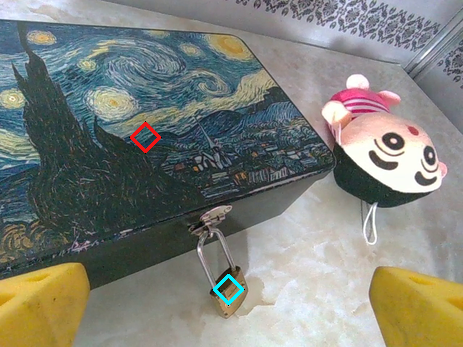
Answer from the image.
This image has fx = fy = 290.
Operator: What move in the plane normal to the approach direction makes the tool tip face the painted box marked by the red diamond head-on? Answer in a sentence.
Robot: To aim the arm at the painted box marked by the red diamond, jog it 2.1 inches to the left and 0.6 inches up.
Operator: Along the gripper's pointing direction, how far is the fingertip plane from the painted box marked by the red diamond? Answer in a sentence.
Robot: Measured along the approach axis, the fingertips are short of the painted box marked by the red diamond by 3.9 inches.
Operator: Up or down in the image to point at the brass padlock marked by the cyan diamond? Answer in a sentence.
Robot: Per the wrist feed, pointing the jaws at the brass padlock marked by the cyan diamond needs a move down.
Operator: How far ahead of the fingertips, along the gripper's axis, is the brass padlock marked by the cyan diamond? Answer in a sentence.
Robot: To be level with the brass padlock marked by the cyan diamond, the gripper must still advance 3.0 inches.
